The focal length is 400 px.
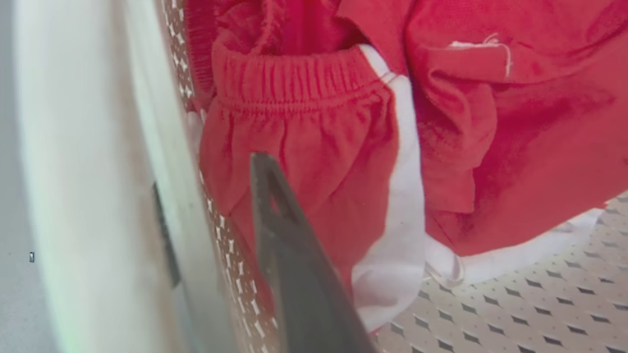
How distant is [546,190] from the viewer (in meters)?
0.222

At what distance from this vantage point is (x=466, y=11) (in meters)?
0.183

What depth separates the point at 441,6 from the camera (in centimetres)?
17.9

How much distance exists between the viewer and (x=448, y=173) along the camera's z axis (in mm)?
206

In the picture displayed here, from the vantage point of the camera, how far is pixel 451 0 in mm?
181

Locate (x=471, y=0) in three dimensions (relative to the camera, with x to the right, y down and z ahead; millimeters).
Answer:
(69, -78, 184)

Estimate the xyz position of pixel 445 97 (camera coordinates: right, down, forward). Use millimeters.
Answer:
(55, -34, 182)

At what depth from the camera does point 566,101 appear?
212mm

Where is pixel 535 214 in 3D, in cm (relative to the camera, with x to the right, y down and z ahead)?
(11.0, 1.8, 22.6)

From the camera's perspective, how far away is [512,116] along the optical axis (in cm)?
21.4

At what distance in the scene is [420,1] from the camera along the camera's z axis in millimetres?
176

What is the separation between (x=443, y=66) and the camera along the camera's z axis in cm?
17.8
